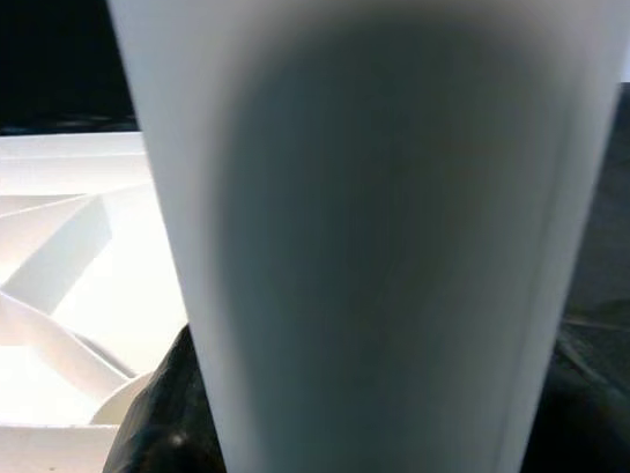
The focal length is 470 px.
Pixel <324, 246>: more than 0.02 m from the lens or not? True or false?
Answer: true
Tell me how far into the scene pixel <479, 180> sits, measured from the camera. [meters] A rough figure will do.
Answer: 0.05 m
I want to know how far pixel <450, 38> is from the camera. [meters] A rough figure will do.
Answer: 0.04 m
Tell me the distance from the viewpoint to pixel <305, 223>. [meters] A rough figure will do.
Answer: 0.05 m
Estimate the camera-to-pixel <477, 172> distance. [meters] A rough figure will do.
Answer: 0.05 m
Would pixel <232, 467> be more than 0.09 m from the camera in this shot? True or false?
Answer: false
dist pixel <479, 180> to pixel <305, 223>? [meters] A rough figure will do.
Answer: 0.02 m
